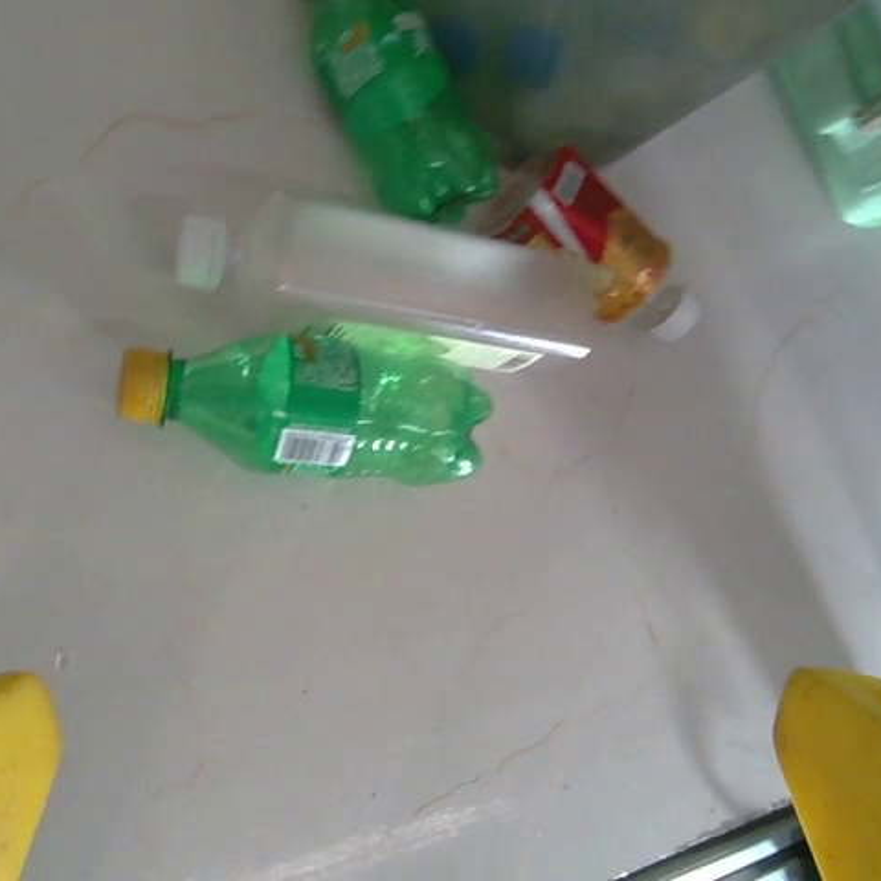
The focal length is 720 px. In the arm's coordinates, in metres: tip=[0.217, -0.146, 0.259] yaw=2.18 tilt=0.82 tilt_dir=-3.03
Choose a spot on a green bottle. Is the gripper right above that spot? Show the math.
Green bottle: pixel (305, 402)
Going straight down, the gripper lands at: (159, 650)
Offset right in the image ≈ 0.042 m
Offset up in the image ≈ 0.096 m
Image right, in the arm's axes = (cos(yaw), sin(yaw)) = (cos(2.18), sin(2.18)) = (-0.572, 0.820)
Image up, in the arm's axes = (-sin(yaw), cos(yaw)) = (-0.820, -0.572)
Move = offset right * image right + offset up * image up = 0.042 * (-0.572, 0.820) + 0.096 * (-0.820, -0.572) = (-0.103, -0.020) m
Target = tip + move = (0.217, -0.146) + (-0.103, -0.020) = (0.114, -0.166) m
Distance to move = sqrt((-0.103)^2 + (-0.020)^2) = 0.105 m
Lined up (within 0.02 m)? 0.105 >= 0.02, so no
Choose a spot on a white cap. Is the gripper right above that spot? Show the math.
White cap: pixel (204, 234)
Going straight down, the gripper lands at: (159, 650)
Offset right in the image ≈ 0.001 m
Offset up in the image ≈ 0.171 m
Image right, in the arm's axes = (cos(yaw), sin(yaw)) = (cos(2.18), sin(2.18)) = (-0.572, 0.820)
Image up, in the arm's axes = (-sin(yaw), cos(yaw)) = (-0.820, -0.572)
Move = offset right * image right + offset up * image up = 0.001 * (-0.572, 0.820) + 0.171 * (-0.820, -0.572) = (-0.141, -0.097) m
Target = tip + move = (0.217, -0.146) + (-0.141, -0.097) = (0.076, -0.243) m
Distance to move = sqrt((-0.141)^2 + (-0.097)^2) = 0.171 m
Lined up (within 0.02 m)? 0.171 >= 0.02, so no
